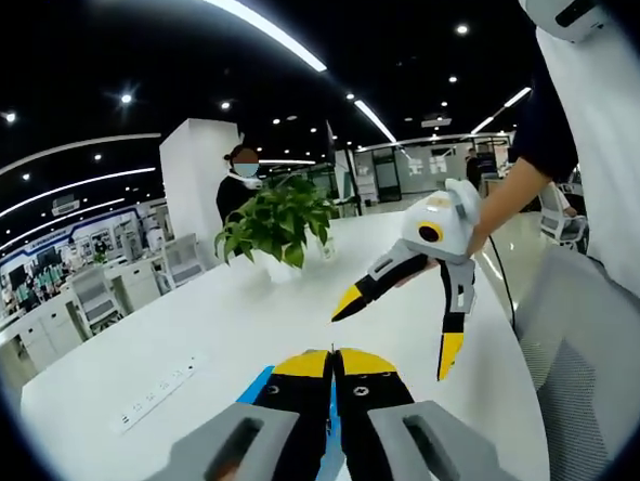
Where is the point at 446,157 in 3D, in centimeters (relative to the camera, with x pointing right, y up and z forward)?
(323.0, 216.9, 496.8)

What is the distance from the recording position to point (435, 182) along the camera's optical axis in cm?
518.2

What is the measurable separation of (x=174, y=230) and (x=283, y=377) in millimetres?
3990

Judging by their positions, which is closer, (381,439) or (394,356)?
(381,439)

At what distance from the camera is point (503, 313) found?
1.053 ft

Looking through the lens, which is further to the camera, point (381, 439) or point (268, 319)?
point (268, 319)

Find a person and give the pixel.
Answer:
(238,193)

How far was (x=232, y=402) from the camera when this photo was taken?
0.271 metres

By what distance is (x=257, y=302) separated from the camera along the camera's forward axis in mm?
628

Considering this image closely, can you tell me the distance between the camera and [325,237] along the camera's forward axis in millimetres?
751

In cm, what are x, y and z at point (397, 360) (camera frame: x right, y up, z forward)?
(12.2, -18.9, 31.1)

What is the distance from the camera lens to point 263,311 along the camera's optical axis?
571mm

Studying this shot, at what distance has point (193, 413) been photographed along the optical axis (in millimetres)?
241

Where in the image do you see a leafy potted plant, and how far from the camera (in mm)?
(278, 225), 653 mm

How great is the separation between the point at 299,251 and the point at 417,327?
15.68 inches

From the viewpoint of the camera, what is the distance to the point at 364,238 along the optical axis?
1103 millimetres

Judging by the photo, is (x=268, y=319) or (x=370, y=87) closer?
(x=268, y=319)

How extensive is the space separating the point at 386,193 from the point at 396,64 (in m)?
3.367

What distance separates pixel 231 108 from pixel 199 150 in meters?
0.992
